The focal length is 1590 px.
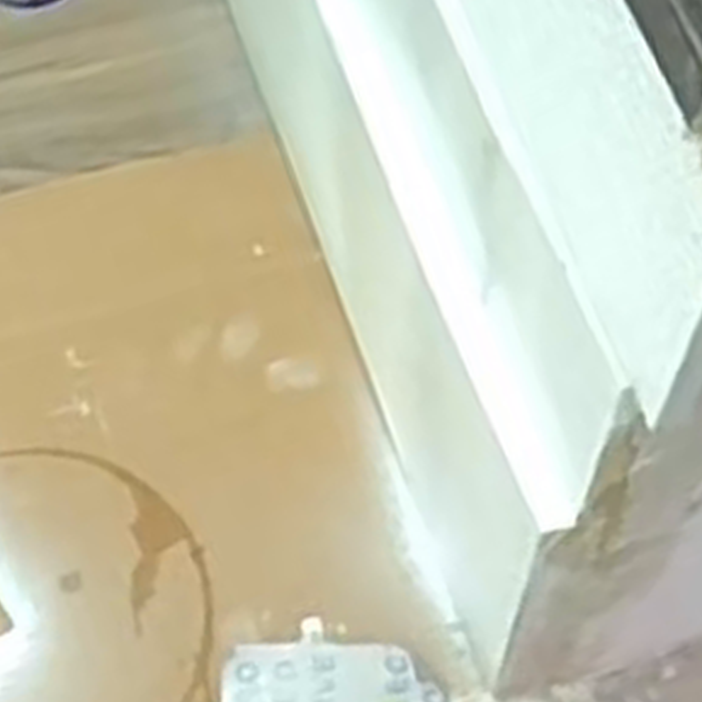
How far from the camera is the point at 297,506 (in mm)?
763

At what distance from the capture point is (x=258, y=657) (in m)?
0.709

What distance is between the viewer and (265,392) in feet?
2.595

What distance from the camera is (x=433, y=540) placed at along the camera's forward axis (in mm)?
748

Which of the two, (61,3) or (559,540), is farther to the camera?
(61,3)

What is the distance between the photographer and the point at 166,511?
2.479 feet

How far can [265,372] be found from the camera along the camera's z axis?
2.611ft

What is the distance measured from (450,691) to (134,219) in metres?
0.299

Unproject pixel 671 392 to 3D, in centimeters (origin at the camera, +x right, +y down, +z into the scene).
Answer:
(8.8, 1.2, 44.4)

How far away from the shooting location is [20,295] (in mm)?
809

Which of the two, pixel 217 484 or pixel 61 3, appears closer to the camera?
pixel 217 484

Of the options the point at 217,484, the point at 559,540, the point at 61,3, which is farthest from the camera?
the point at 61,3

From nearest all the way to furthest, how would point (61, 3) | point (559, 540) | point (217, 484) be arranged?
1. point (559, 540)
2. point (217, 484)
3. point (61, 3)

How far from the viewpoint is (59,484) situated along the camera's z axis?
0.756 m

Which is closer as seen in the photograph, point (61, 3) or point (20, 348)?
point (20, 348)

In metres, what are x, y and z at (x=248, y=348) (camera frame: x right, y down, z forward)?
(-0.052, -0.001, 0.802)

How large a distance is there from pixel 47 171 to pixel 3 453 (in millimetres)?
181

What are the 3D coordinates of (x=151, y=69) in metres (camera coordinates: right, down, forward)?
(-0.111, -0.156, 0.888)

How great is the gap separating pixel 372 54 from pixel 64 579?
0.277 m

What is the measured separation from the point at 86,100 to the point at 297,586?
1.024 ft

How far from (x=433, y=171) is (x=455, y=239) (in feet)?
0.103

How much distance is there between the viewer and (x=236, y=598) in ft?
2.412

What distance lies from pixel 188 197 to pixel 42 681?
0.276 metres
